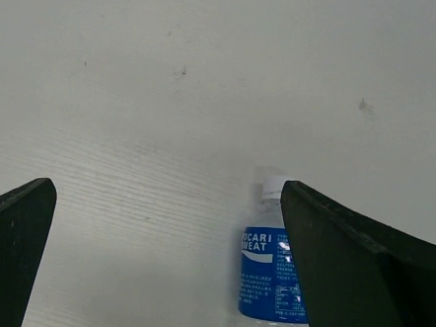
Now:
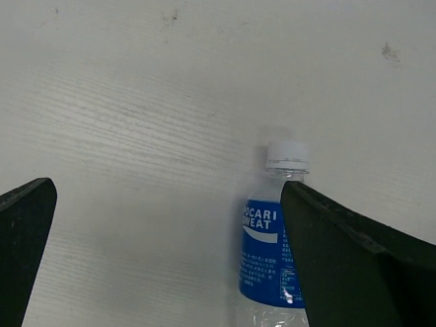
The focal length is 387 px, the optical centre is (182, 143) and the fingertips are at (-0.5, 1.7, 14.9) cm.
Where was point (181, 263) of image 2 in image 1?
[183, 292]
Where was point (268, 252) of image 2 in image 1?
[264, 271]
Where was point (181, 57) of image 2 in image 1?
[189, 106]
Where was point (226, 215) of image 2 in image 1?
[226, 245]
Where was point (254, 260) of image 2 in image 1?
[251, 279]
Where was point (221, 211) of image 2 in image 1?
[222, 241]
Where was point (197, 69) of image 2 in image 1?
[202, 116]
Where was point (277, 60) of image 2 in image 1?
[270, 111]
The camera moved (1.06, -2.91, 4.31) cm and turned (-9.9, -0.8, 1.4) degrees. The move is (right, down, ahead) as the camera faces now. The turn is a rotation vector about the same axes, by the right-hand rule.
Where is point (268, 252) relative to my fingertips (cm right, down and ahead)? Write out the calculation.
Match in image 1: (264, 271)
Lens distortion: small
Without the rotation = (264, 271) rotated by (9.9, 0.8, -1.4) degrees = (268, 198)
Shift in y = 198 - 252 = -54 px
Pixels from centre = 198 - 143 = 55 px
Depth = (focal length · move down - pixels from centre · move ahead) / shift = (387 · (-2.91) - 55 · 4.31) / (-54) = (-1126.17 - 237.05) / (-54) = -1363.22 / (-54) = 25.2 cm
Right of the camera = (x - centre x) · depth / focal length = (268 - 182) · 25.2 / 387 = 5.6 cm
Down from the camera = (y - centre y) · depth / focal length = (252 - 143) · 25.2 / 387 = 7.1 cm
Offset = (right, down, depth) - fingertips = (5.6, 7.1, 25.2) - (-0.5, 1.7, 14.9) = (6.1, 5.4, 10.3) cm
Between the fingers? no
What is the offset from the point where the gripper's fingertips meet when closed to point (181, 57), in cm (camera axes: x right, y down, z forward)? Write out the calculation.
Match in image 1: (189, 106)
Lens distortion: small
Without the rotation = (189, 106) rotated by (9.9, 0.8, -1.4) degrees = (193, 36)
Shift in y = 36 - 57 = -21 px
Pixels from centre = 36 - 143 = -107 px
Depth = (focal length · move down - pixels from centre · move ahead) / shift = (387 · (-2.91) - (-107) · 4.31) / (-21) = (-1126.17 - (-461.17)) / (-21) = -665 / (-21) = 31.7 cm
Right of the camera = (x - centre x) · depth / focal length = (181 - 182) · 31.7 / 387 = -0.1 cm
Down from the camera = (y - centre y) · depth / focal length = (57 - 143) · 31.7 / 387 = -7.0 cm
Offset = (right, down, depth) - fingertips = (-0.1, -7.0, 31.7) - (-0.5, 1.7, 14.9) = (0.4, -8.7, 16.8) cm
Between the fingers? no
